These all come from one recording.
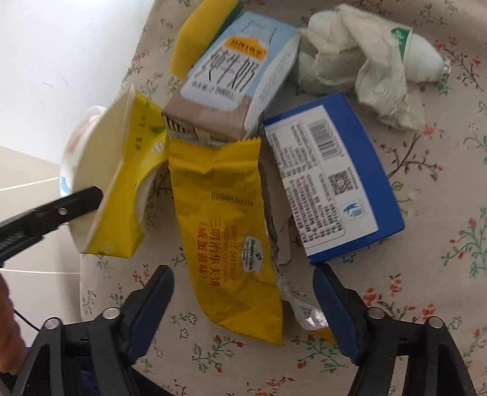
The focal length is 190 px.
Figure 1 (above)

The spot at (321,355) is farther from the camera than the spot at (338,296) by 5.3 centimeters.
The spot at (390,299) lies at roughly 11.8 centimeters from the camera.
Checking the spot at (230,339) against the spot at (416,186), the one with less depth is the spot at (416,186).
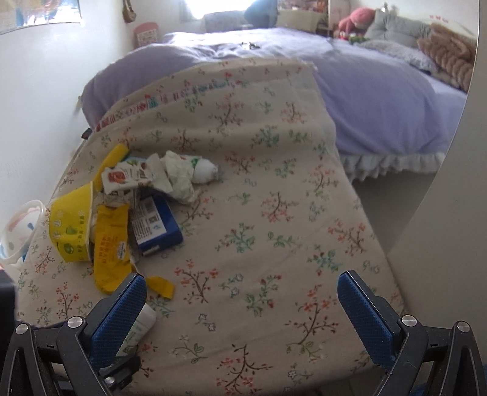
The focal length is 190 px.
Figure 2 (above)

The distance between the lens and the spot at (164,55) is 25.6 centimeters.
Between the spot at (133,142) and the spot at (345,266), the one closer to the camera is the spot at (345,266).
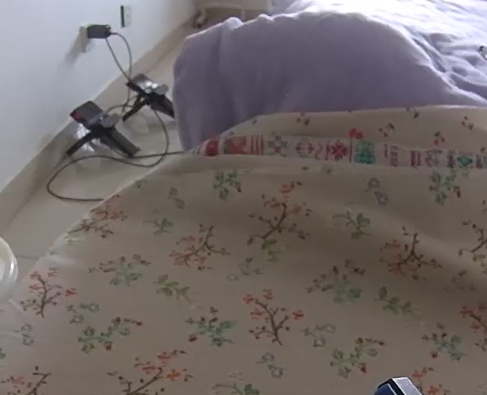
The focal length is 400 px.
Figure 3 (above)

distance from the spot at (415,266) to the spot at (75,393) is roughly 34.4 centimeters
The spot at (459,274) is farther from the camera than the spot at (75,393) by 9.5 centimeters.
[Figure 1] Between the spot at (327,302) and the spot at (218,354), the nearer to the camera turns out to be the spot at (327,302).
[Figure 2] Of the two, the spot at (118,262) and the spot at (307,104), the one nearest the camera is the spot at (118,262).
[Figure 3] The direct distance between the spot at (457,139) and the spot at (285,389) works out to 30.2 centimeters.
